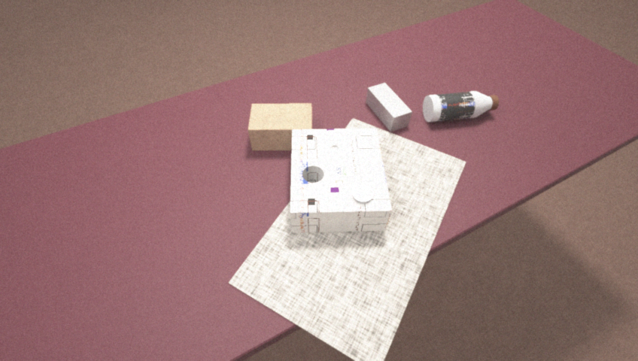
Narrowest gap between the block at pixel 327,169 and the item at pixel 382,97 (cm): 6.8
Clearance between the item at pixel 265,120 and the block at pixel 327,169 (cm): 0.6
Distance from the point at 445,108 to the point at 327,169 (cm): 28.9
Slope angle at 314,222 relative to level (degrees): 90
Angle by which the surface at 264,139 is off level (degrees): 90
